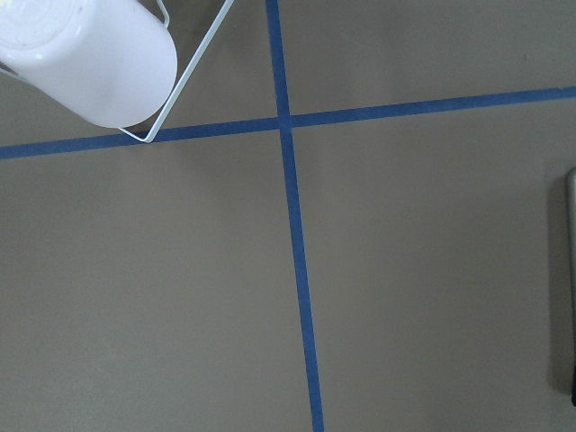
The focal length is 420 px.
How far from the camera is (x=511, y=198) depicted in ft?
1.18

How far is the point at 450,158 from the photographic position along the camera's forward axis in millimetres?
354

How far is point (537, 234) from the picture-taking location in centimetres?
36.3

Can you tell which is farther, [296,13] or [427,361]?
[427,361]

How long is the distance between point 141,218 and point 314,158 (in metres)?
0.15

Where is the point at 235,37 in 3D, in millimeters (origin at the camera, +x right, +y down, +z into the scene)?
(-43, -146, 338)

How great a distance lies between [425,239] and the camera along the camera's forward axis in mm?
359

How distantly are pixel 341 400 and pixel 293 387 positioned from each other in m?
0.04

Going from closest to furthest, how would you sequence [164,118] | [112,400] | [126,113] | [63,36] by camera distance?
[63,36]
[126,113]
[164,118]
[112,400]

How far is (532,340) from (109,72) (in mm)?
391

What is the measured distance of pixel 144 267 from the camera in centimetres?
35.1

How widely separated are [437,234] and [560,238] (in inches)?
4.28

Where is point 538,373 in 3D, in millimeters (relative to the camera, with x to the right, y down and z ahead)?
(224, 140, 374)

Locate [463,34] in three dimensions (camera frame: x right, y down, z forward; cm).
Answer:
(14.5, -15.2, 34.5)

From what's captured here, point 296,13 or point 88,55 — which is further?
point 296,13

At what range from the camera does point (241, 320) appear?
35.9 cm

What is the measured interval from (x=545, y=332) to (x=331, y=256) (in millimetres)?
204

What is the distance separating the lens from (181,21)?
0.33m

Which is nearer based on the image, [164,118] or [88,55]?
[88,55]

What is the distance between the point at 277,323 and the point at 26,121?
0.26m

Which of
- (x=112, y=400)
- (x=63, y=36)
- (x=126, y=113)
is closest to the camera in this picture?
(x=63, y=36)

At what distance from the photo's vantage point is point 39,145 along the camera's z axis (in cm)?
33.9

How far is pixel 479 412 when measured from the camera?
375 mm
